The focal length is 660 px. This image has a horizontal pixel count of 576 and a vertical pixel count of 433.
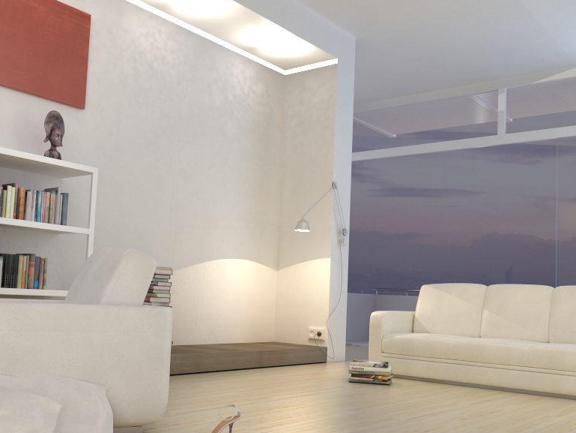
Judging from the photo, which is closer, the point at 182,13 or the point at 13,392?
the point at 13,392

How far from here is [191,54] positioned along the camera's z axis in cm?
647

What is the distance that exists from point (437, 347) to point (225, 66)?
348cm

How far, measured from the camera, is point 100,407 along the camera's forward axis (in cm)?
266

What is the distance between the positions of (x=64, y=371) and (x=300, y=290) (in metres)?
4.61

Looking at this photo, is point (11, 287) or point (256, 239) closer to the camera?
point (11, 287)

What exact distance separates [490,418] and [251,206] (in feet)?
12.4

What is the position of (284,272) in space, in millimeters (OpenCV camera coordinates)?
(-42, 621, 7322)

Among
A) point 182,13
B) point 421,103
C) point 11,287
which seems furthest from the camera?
point 421,103

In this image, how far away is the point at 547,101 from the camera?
936cm

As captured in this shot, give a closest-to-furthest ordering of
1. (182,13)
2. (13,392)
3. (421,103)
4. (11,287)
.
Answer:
(13,392), (11,287), (182,13), (421,103)

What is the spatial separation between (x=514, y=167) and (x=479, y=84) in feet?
17.4

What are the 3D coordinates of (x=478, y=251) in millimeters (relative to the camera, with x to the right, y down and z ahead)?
(3830, 714, 13545)

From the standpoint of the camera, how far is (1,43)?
484cm

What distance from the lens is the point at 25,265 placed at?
4521 mm

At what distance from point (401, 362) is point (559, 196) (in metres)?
3.71

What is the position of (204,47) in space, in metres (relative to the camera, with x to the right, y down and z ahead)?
(-0.83, -1.67, 6.62)

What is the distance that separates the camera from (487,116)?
1018 centimetres

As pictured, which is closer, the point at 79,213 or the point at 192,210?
the point at 79,213

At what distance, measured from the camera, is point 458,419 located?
3776mm

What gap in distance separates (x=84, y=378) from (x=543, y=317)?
165 inches

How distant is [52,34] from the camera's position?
5189 mm

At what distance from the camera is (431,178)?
44.9ft
